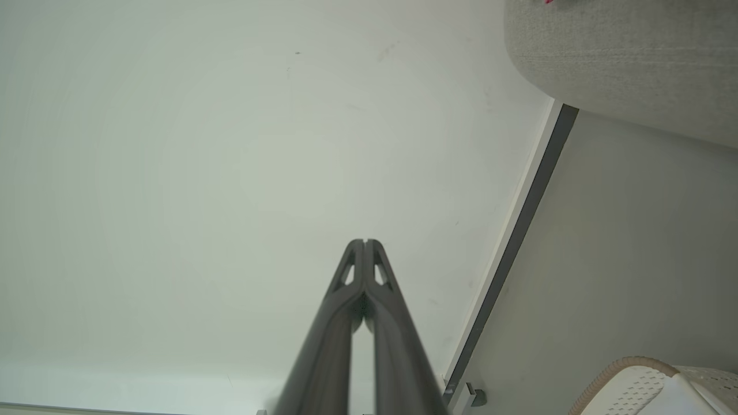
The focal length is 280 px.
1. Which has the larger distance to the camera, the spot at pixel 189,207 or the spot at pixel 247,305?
The spot at pixel 247,305
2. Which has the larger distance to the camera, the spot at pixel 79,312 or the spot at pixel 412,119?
The spot at pixel 79,312
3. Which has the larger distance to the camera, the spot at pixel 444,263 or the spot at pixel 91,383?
The spot at pixel 91,383
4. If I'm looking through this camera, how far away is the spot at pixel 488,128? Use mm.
602 mm
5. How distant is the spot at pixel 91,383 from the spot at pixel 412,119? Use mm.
1311 mm
